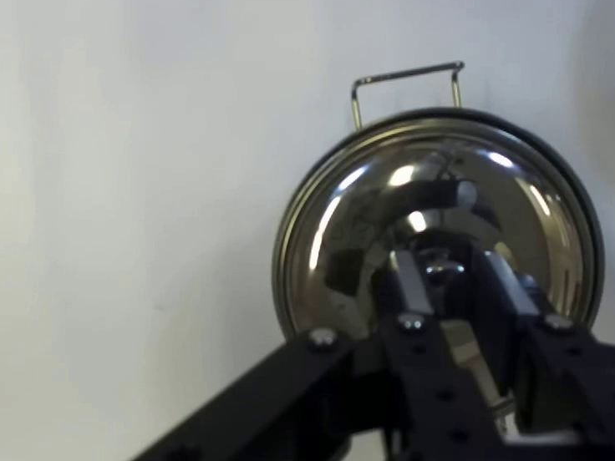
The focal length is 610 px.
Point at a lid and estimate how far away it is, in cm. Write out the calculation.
Position in the image: (445, 170)
Endpoints: (280, 228), (593, 212)
Apparent size = √((593 - 280)² + (228 - 212)²) = 313 px
Physical size ≈ 9.3 cm
Depth = focal length × physical size / apparent size = 610 × 9.3 / 313 = 18.1 cm
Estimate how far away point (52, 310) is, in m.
0.226
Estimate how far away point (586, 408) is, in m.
0.097
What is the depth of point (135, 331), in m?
0.227
